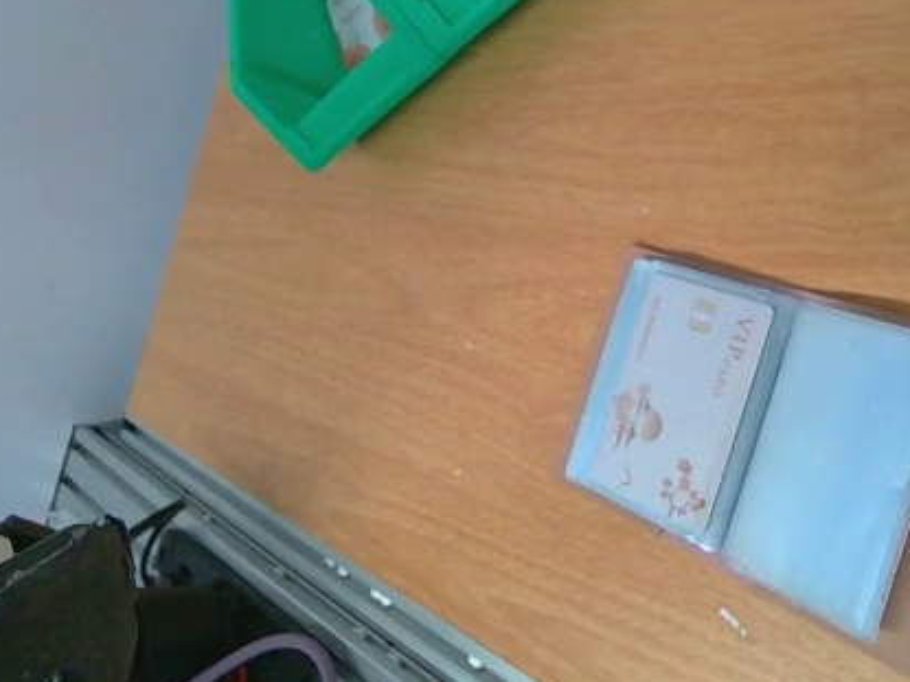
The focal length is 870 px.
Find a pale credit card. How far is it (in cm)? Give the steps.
Location: (676, 393)
Edge pixels: (634, 510), (705, 287)
Apparent size = √((705 − 634)² + (510 − 287)²) = 234 px
Actual size ≈ 8.8 cm
Depth = focal length × actual size / apparent size = 870 × 8.8 / 234 = 32.7 cm
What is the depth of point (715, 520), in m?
0.304
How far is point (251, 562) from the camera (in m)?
0.505
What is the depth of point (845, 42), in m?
0.321
